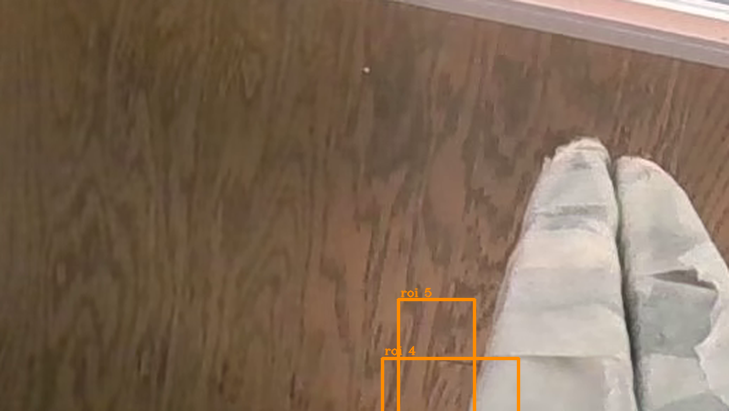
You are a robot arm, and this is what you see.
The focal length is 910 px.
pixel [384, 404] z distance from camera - 573 mm
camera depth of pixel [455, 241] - 570 mm
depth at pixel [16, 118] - 616 mm
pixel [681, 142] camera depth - 550 mm
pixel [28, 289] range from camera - 610 mm
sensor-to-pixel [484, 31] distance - 574 mm
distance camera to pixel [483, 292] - 566 mm
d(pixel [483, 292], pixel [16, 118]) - 315 mm
